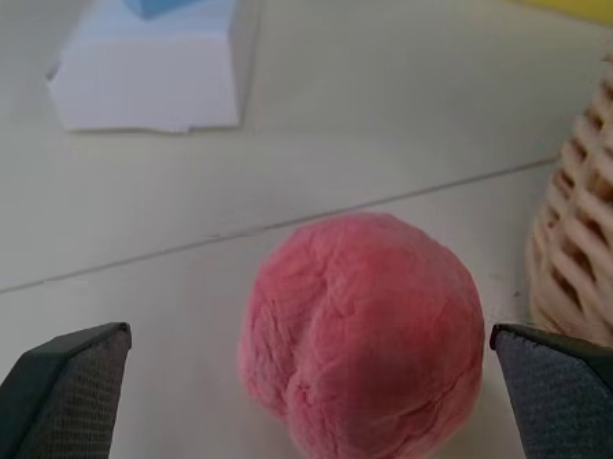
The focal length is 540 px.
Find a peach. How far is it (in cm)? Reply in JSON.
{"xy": [361, 343], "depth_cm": 10.4}
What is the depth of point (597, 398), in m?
0.072
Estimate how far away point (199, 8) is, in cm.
23.7
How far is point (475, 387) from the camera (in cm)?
11.3
